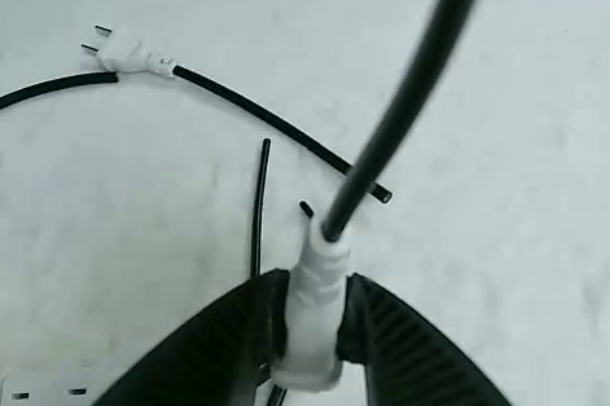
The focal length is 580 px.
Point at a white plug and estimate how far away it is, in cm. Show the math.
Location: (306, 343)
Edges: (286, 298), (344, 309)
Size in the image = sqrt((344 - 286)**2 + (309 - 298)**2) = 59 px
Physical size ~ 1.3 cm
Distance = focal length * physical size / size in the image = 580 * 1.3 / 59 = 12.8 cm
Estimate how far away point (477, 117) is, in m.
0.258
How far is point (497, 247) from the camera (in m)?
0.233
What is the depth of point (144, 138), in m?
0.277
